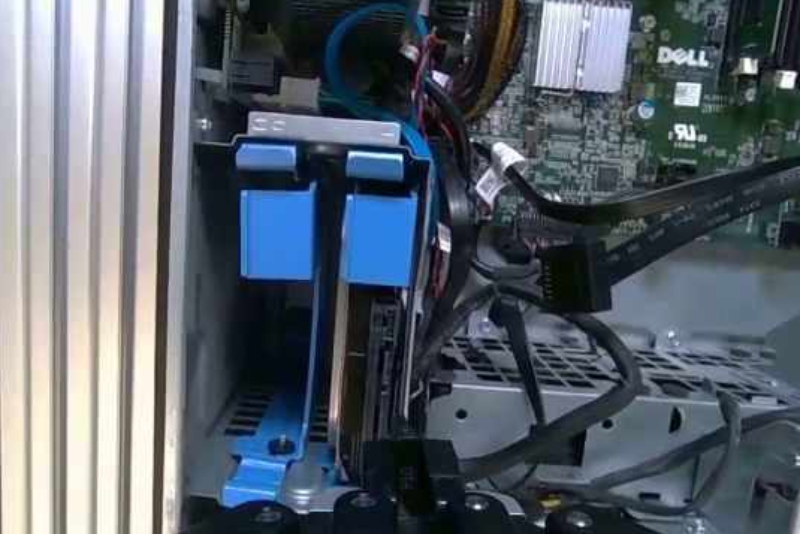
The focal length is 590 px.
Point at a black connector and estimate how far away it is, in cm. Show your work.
Position in the image: (574, 274)
Endpoints: (573, 243), (578, 312)
Span in the image = sqrt((578 - 573)^2 + (312 - 243)^2) = 69 px
Actual span: about 1.4 cm
Depth = focal length * actual span / span in the image = 590 * 1.4 / 69 = 12.0 cm
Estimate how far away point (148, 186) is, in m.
0.324
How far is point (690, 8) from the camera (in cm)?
29.1
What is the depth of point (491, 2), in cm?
22.2
